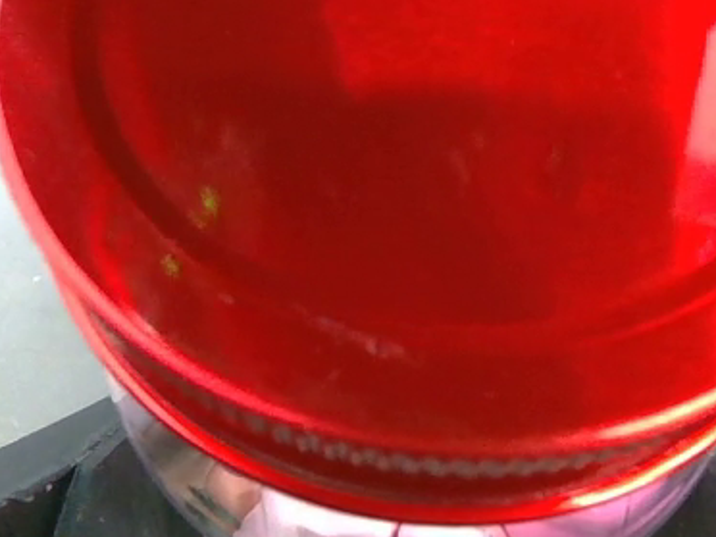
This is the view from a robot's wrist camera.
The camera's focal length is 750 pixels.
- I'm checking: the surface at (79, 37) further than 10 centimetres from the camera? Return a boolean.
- False
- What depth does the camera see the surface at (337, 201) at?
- Depth: 5.1 centimetres.
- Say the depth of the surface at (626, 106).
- I'd say 5.2 centimetres.
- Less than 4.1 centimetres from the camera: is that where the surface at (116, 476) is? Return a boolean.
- False
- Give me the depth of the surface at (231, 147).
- Approximately 5.2 centimetres.
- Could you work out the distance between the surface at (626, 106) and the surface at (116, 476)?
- Roughly 7.7 centimetres.
